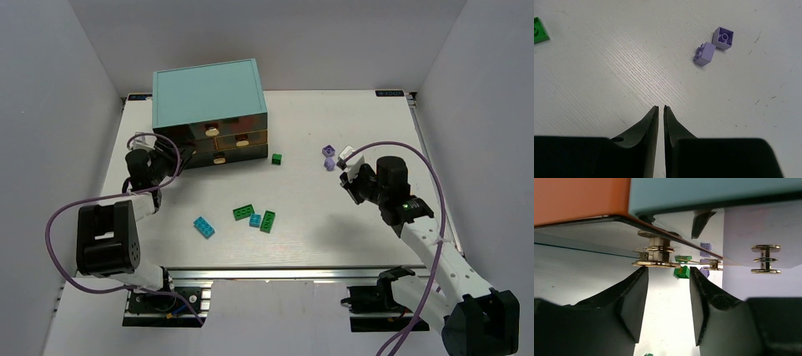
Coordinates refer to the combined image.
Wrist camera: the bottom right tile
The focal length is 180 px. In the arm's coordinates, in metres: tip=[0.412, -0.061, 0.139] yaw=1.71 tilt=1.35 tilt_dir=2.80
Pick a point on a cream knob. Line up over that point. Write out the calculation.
Cream knob: at (654, 253)
Spot straight below the gripper: (573, 271)
Gap right in the image: about -0.028 m (measured in the arm's xy plane; from this camera angle, the point appears right of the landing spot)
Gap up in the image: about 0.010 m
Image right, in the arm's axes = (cos(yaw), sin(yaw)) = (cos(1.71), sin(1.71)) = (-0.139, 0.990)
Image up, in the arm's axes = (-sin(yaw), cos(yaw)) = (-0.990, -0.139)
Move = gap right * image right + gap up * image up = -0.028 * (-0.139, 0.990) + 0.010 * (-0.990, -0.139) = (-0.006, -0.029) m
Goal = tip + move = (0.412, -0.061) + (-0.006, -0.029) = (0.406, -0.090) m
Length of the move = sqrt((-0.006)^2 + (-0.029)^2) = 0.030 m
Already lined up (within 0.02 m)? 0.030 >= 0.02, so no
